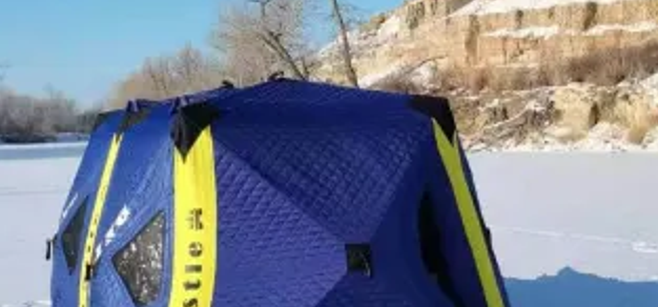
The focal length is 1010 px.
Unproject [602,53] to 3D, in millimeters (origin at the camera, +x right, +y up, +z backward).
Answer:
(12708, 4645, -45925)

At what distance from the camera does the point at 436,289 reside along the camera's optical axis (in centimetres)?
468

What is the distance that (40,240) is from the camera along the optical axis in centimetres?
1354

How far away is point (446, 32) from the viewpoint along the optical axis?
226 feet

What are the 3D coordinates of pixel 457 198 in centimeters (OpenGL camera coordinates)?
(63, -22, -491)

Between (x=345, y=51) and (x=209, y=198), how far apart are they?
1031 inches

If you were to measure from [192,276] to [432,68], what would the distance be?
194ft

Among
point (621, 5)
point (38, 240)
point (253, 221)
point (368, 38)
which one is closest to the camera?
point (253, 221)

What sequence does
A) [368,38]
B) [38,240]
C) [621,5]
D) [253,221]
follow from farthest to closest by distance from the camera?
[368,38] > [621,5] > [38,240] > [253,221]

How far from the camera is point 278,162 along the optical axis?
182 inches

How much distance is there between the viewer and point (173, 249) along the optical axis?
14.7 ft

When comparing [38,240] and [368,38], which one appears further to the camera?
[368,38]

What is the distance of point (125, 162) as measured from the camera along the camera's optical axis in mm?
5187

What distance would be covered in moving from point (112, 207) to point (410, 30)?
235 feet

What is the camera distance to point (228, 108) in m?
4.75

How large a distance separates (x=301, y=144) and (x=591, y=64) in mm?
40611

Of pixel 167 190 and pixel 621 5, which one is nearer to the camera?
pixel 167 190

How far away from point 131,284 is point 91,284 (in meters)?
0.42

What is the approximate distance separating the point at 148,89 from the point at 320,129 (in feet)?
248

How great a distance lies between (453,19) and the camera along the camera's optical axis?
69193mm

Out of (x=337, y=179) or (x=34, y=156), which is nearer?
(x=337, y=179)

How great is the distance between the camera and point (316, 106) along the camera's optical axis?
4956 mm

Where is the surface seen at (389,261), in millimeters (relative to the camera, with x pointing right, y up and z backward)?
(279, -490, -4567)
